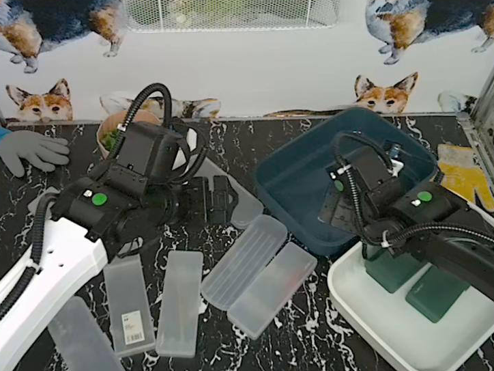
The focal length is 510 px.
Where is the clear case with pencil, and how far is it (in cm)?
(179, 308), 92.7 cm
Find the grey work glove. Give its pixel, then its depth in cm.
(18, 147), 118.6 cm
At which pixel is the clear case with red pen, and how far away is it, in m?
(291, 265), 0.971 m
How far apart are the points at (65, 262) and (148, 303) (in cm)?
47.9
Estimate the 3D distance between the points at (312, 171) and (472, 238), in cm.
64.1
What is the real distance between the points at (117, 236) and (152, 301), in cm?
45.4
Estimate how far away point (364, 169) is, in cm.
62.6
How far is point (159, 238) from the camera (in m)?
1.032
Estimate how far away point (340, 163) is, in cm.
63.0
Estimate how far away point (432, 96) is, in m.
1.257
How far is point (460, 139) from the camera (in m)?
1.213
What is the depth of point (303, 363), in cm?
87.1
